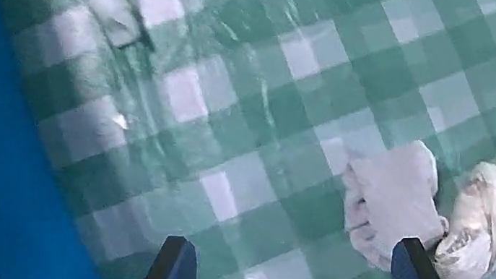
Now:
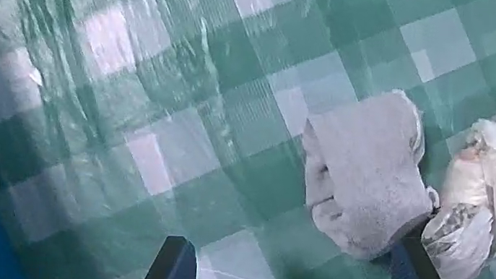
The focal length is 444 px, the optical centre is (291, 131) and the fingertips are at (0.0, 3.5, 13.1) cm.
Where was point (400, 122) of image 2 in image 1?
[419, 164]
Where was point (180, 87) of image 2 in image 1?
[245, 135]
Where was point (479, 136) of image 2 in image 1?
[480, 175]
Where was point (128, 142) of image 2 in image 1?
[201, 178]
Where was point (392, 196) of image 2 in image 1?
[413, 221]
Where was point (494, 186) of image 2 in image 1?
[492, 215]
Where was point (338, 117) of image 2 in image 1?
[371, 159]
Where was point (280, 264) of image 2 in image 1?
[323, 277]
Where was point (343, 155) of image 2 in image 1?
[375, 189]
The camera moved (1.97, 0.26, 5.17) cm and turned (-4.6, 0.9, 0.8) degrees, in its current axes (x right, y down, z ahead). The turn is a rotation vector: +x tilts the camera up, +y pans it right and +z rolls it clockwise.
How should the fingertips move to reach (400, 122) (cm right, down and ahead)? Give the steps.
In image 1: (419, 164)
Lens distortion: too large to triangulate
Depth by eye ≈ 16.9 cm
Right of the camera ≈ 4.3 cm
Down from the camera ≈ -0.3 cm
From the fingertips = (right, down, depth) - fingertips = (4.3, -0.3, 16.9) - (0.0, 3.5, 13.1) = (4.3, -3.8, 3.8) cm
Would the fingertips close on that exact spot? no
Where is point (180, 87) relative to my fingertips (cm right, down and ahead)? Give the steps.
In image 1: (245, 135)
Lens distortion: small
With the camera's turn undone = (245, 135) rotated by (4.6, -0.9, -0.8) degrees = (238, 100)
Parallax in x = 238 - 180 = 58 px
Pixels from centre = 238 - 291 = -53 px
Depth = (focal length × move right - pixels from centre × move ahead) / parallax = (444 × 1.97 - (-53) × 5.17) / 58 = (874.68 - (-274.01)) / 58 = 1148.69 / 58 = 19.8 cm
Right of the camera ≈ -5.1 cm
Down from the camera ≈ -2.0 cm
From the fingertips = (right, down, depth) - fingertips = (-5.1, -2.0, 19.8) - (0.0, 3.5, 13.1) = (-5.1, -5.5, 6.7) cm
Would the fingertips close on that exact spot? no
